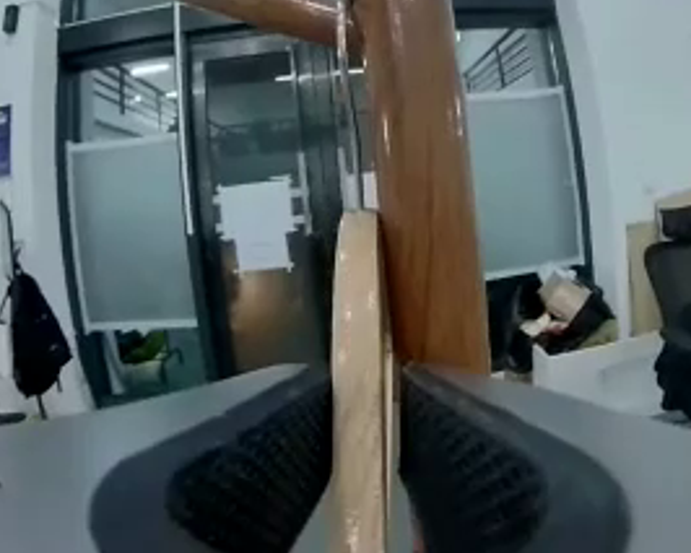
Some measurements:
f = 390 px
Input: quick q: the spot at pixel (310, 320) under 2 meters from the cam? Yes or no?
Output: no
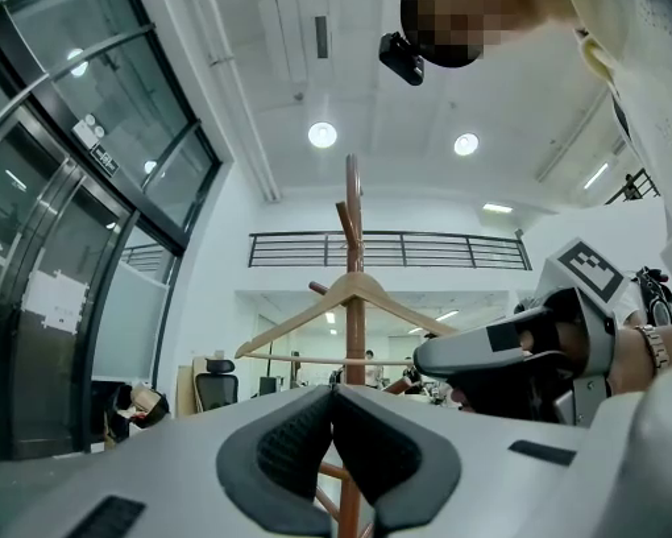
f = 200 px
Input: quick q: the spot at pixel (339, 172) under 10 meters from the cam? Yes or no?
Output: yes
